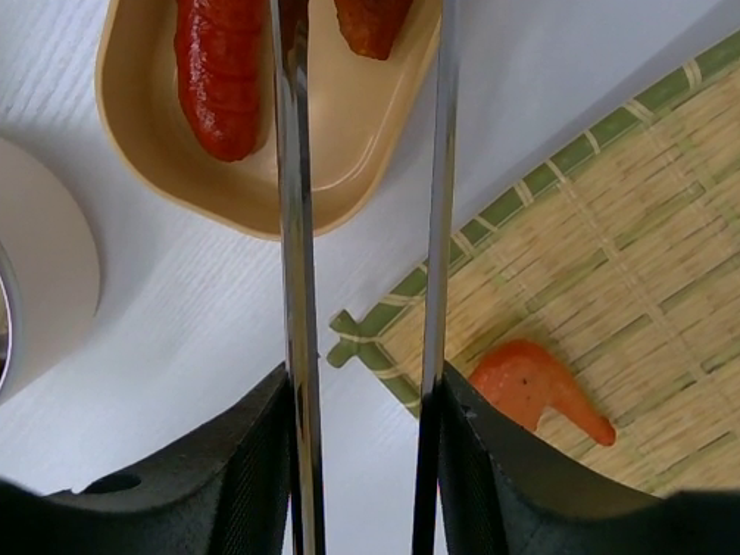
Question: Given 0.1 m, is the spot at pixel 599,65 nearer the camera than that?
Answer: No

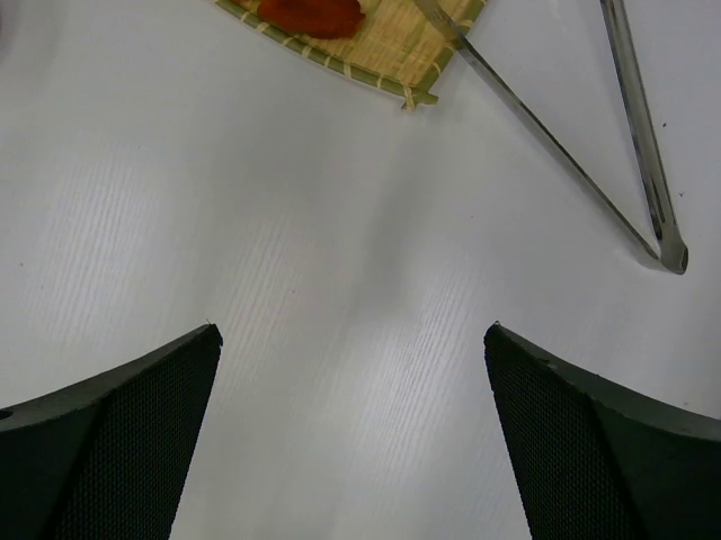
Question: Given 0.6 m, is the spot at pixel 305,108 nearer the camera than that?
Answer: Yes

